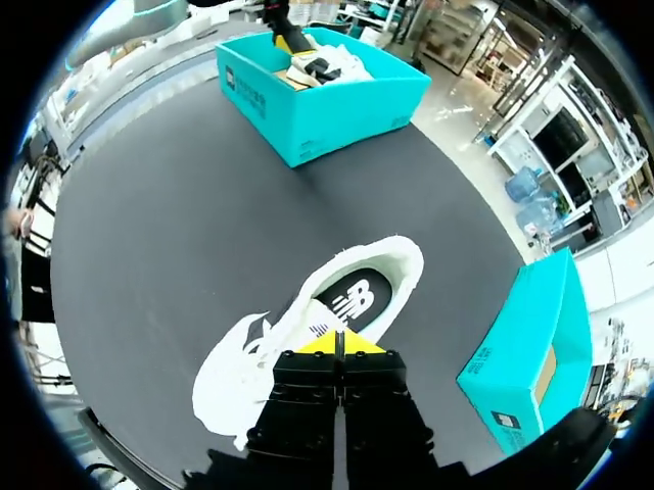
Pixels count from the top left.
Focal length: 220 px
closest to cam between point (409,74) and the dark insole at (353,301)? The dark insole at (353,301)
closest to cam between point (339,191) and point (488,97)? Point (339,191)
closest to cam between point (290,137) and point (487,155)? Point (290,137)
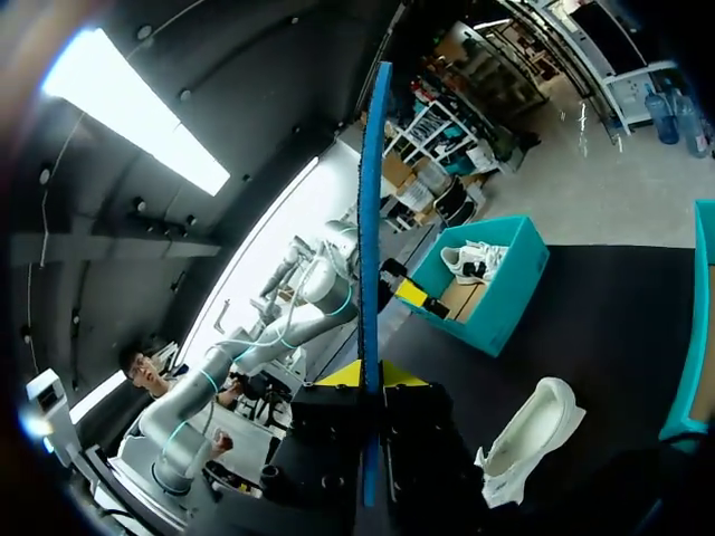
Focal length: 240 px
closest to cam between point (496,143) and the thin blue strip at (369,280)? The thin blue strip at (369,280)
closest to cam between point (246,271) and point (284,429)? Point (284,429)
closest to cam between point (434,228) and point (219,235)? Point (434,228)
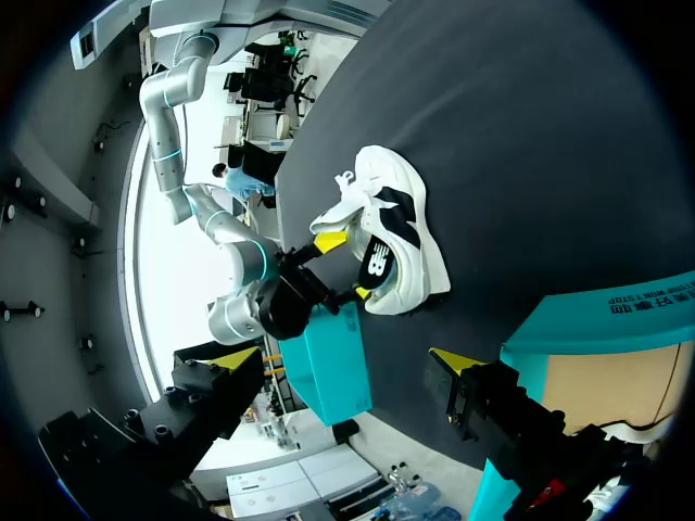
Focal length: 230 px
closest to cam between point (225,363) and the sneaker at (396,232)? Point (225,363)
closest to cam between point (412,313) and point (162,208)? Point (412,313)
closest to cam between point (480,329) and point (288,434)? Point (480,329)
